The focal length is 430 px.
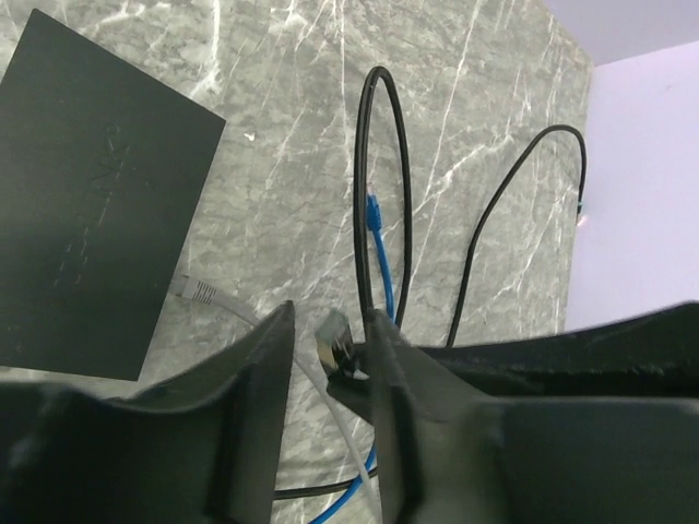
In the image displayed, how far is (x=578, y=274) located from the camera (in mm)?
712

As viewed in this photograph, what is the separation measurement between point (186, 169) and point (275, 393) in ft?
0.591

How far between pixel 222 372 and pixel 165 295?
0.170 meters

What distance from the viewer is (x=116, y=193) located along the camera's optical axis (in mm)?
218

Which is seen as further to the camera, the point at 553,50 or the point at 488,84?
the point at 553,50

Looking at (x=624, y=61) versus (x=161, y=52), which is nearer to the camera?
(x=161, y=52)

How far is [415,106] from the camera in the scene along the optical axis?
40.6 centimetres

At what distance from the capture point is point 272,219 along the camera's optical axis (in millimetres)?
310

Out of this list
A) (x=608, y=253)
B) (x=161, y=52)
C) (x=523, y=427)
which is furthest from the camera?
(x=608, y=253)

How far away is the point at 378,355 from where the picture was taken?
0.100 metres

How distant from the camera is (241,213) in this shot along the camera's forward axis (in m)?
0.294

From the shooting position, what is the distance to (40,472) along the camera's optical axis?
0.030 meters

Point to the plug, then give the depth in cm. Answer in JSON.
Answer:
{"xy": [330, 342], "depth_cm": 15.1}

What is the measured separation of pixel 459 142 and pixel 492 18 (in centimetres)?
15.8

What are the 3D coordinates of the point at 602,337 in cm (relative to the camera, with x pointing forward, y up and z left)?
(13.2, -2.3, -7.9)

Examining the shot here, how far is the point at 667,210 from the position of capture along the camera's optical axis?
0.629 m

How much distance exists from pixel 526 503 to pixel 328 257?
322 mm

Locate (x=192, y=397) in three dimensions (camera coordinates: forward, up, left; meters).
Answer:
(0.071, -0.022, 0.026)
